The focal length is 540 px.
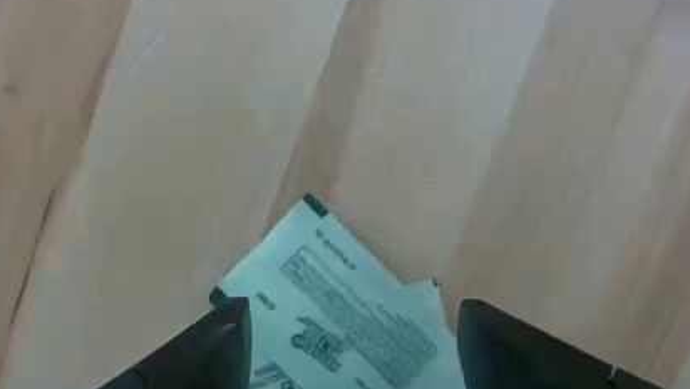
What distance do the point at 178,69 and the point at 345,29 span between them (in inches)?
1.53

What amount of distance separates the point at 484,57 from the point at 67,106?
9.7cm

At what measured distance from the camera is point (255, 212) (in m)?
0.126

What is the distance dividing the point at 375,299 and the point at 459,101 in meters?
0.052

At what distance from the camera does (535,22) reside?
0.136 m

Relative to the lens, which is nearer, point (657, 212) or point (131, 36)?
point (131, 36)

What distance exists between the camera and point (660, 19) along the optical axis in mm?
144

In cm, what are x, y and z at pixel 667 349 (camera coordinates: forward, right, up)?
(15.7, 9.1, -4.4)

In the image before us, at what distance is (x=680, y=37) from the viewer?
0.145 metres

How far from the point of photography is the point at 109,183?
11.8 cm

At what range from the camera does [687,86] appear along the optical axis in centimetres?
14.8

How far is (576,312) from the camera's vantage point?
0.149 meters

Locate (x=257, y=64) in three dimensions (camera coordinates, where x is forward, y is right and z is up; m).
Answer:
(0.123, -0.020, 0.029)

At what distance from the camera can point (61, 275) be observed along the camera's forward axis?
0.388ft

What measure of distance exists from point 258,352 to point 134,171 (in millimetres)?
51

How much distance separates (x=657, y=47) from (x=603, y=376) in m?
0.103

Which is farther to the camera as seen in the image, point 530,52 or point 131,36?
point 530,52

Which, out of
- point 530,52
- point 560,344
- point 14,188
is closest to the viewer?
point 560,344

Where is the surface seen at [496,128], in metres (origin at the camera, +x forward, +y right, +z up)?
(0.137, 0.037, 0.016)

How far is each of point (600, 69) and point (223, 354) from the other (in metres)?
0.116

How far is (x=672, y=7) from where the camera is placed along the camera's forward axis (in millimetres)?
144

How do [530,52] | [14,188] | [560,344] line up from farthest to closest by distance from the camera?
1. [530,52]
2. [14,188]
3. [560,344]

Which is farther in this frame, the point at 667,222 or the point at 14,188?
the point at 667,222
